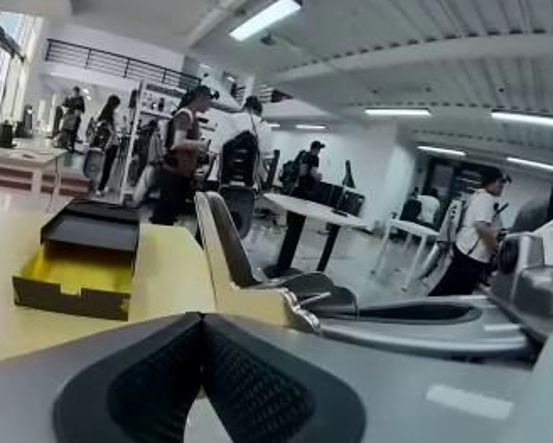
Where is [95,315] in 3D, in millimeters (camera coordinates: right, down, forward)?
(-877, 506, 1036)

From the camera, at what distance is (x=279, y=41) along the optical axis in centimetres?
914.1

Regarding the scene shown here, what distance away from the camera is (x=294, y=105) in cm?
1407.0

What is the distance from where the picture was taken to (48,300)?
887mm

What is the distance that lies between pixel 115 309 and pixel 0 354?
0.574 m

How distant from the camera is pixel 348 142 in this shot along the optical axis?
15.225 meters

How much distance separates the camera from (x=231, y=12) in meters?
7.102

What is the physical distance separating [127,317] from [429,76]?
43.662 ft

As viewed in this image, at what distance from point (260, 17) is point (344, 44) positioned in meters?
4.211

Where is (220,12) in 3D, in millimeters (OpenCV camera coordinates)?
(-1569, -7223, 6995)

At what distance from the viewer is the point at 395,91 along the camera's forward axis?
12132mm

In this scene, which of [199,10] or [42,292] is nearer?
[42,292]

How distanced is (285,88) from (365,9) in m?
6.582

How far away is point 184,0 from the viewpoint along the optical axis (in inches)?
260.08

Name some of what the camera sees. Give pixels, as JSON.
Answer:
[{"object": "box", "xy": [78, 255]}]

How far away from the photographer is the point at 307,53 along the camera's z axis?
999.6cm
